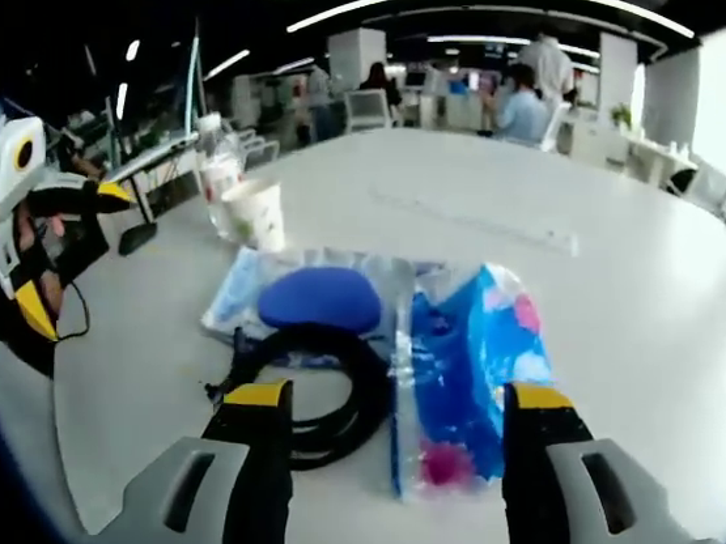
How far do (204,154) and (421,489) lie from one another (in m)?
0.392

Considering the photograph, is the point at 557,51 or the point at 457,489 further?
the point at 557,51

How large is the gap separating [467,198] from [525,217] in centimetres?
9.6

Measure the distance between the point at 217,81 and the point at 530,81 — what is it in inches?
201.81

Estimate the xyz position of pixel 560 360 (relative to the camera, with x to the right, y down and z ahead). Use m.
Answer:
(0.145, 0.069, 0.161)

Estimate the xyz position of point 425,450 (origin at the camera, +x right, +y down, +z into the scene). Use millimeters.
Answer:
(31, 96, 123)

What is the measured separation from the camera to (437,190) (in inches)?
16.62

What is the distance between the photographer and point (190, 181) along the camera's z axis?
1.561 m

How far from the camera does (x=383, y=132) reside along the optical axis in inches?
35.32

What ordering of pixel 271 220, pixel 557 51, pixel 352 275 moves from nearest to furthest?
1. pixel 352 275
2. pixel 271 220
3. pixel 557 51

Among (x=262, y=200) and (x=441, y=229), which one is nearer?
(x=262, y=200)

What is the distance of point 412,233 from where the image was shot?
0.323 metres

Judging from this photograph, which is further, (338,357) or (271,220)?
(271,220)

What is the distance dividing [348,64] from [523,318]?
17.617ft

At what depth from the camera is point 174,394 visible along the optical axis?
174 millimetres

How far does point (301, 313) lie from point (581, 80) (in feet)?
19.409

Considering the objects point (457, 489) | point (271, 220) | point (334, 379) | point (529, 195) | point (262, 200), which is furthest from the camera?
point (529, 195)

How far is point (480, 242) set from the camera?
29.5 centimetres

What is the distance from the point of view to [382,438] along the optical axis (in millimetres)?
145

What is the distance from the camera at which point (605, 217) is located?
1.037 ft

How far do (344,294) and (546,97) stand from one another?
2.443 metres

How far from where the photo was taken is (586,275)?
226 mm

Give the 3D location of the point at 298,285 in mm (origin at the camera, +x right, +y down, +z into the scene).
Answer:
(-59, 13, 249)
